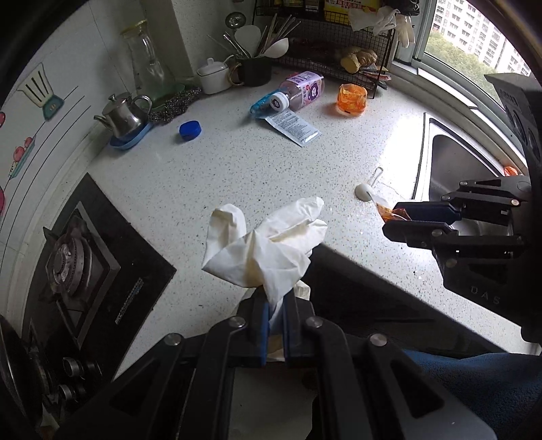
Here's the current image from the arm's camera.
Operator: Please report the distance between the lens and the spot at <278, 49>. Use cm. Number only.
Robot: 30.7
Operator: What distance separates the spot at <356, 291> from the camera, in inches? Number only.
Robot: 9.8
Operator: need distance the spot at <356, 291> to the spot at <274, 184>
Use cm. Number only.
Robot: 19.0
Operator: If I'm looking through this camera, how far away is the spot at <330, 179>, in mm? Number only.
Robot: 300
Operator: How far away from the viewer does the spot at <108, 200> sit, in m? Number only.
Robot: 0.307
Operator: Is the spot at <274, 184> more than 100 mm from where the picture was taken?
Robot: Yep.
